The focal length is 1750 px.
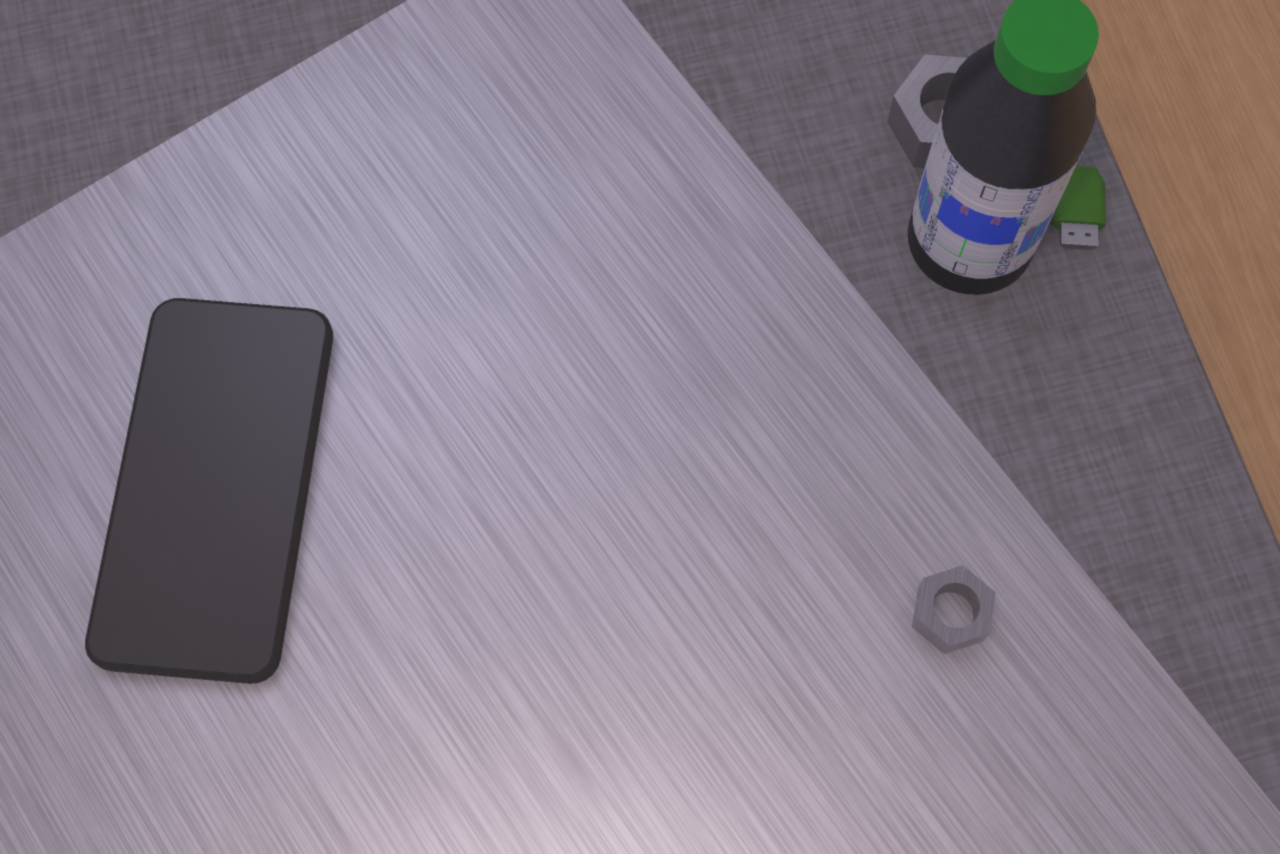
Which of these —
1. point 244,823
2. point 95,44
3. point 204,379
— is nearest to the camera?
point 244,823

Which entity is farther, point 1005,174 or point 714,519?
point 714,519

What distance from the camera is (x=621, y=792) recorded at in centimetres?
60.3

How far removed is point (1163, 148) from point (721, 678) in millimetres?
1115

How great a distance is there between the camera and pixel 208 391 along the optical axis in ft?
2.121

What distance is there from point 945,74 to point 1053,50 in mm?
142

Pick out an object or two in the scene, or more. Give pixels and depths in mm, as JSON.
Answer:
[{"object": "plug", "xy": [1081, 210], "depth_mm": 669}, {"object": "nut", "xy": [962, 587], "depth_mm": 617}]

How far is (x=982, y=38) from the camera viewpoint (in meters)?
0.705

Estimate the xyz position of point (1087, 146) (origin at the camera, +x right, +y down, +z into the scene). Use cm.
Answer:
(17.6, -11.0, 68.8)

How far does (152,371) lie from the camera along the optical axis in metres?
0.649

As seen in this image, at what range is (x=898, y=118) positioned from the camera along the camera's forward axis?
678 mm

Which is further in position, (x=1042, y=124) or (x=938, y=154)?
(x=938, y=154)

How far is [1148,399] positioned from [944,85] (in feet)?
0.479

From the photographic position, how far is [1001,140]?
567 millimetres

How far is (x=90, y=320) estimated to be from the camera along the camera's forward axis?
26.20 inches

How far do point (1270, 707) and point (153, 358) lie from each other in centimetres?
42.2

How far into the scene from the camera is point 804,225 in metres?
0.677

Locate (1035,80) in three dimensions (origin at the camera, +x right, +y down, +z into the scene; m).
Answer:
(0.122, -0.107, 0.540)
